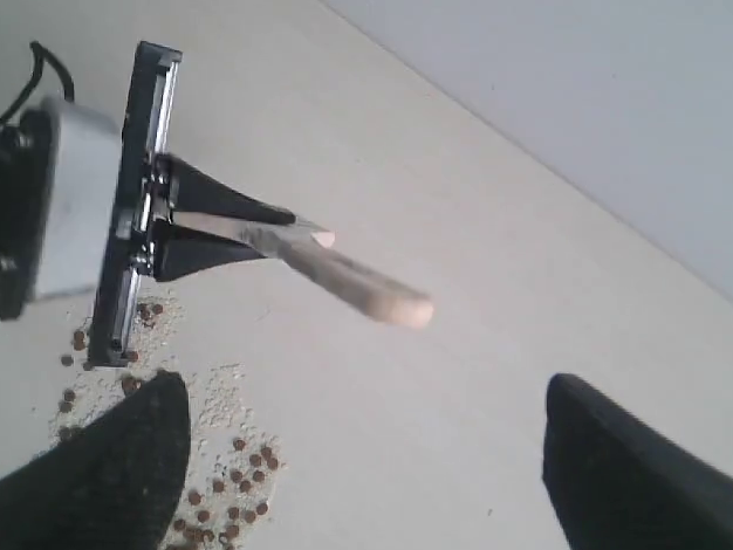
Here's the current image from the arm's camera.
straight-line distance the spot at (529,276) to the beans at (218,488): 29cm
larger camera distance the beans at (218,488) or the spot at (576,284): The spot at (576,284)
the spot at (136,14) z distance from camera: 61cm
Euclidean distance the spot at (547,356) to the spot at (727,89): 22cm
